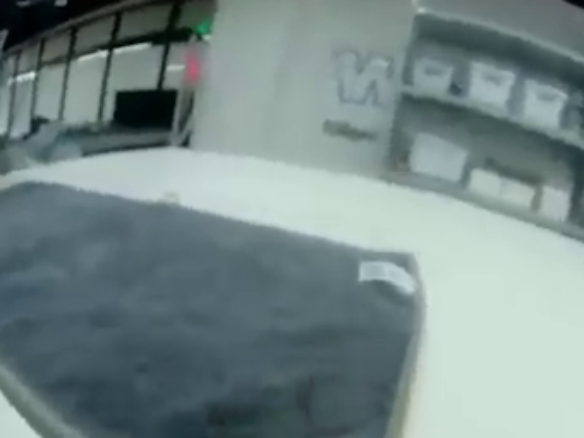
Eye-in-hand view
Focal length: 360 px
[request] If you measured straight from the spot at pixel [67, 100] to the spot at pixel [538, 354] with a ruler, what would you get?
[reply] about 562.8 centimetres
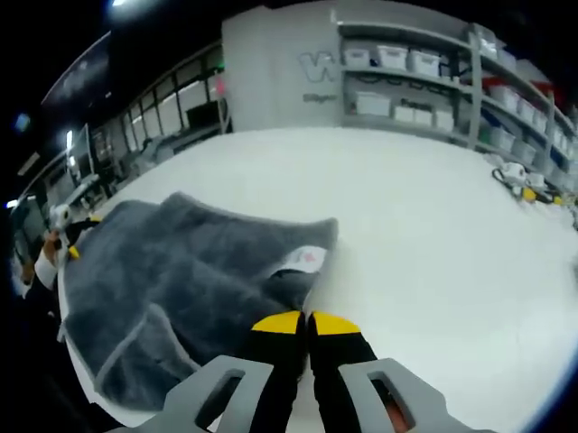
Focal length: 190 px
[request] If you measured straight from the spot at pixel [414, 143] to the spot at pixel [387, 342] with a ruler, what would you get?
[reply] about 73.0 centimetres
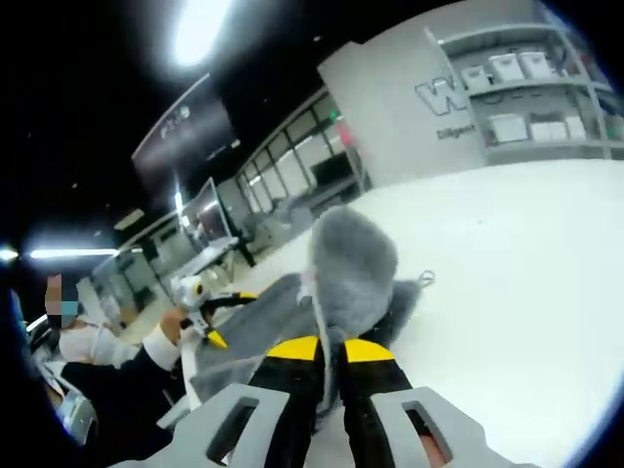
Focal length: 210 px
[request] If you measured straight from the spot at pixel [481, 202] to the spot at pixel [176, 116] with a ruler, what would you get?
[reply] about 102.1 centimetres
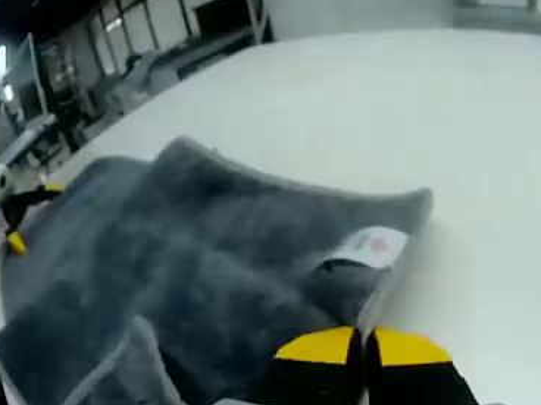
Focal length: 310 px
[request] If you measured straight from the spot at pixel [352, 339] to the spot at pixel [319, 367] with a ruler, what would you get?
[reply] about 2.4 centimetres
